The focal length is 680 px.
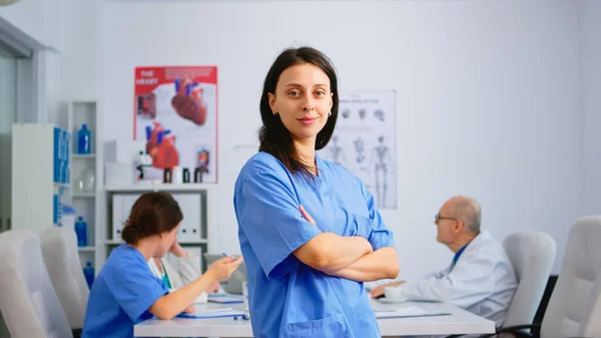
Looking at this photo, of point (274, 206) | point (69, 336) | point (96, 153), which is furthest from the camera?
point (96, 153)

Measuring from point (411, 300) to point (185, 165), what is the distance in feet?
9.04

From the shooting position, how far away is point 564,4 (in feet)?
17.9

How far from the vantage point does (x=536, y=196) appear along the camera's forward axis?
5.39 m

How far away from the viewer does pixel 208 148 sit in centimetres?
548

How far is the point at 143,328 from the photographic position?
2.41 meters

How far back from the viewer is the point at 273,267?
149cm

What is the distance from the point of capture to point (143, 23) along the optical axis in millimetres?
5574

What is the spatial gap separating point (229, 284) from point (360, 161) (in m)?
2.19

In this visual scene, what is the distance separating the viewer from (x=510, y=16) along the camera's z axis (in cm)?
549

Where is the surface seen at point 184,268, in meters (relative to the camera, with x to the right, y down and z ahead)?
(-0.65, 0.56, 3.82)

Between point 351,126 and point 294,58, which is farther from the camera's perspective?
point 351,126

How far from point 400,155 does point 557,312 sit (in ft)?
9.71

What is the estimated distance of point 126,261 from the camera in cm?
264

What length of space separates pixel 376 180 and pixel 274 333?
13.1ft

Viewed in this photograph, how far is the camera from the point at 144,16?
5.58 m

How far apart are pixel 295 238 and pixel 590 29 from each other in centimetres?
458

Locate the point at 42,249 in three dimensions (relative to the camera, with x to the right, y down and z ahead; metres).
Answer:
(-1.18, 0.37, 3.08)

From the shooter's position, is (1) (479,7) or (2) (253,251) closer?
(2) (253,251)

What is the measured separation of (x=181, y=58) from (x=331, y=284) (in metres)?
4.27

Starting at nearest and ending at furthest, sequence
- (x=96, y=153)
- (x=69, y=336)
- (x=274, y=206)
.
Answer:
1. (x=274, y=206)
2. (x=69, y=336)
3. (x=96, y=153)

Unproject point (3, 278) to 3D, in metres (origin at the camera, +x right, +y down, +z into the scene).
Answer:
(-0.97, 0.36, 2.21)
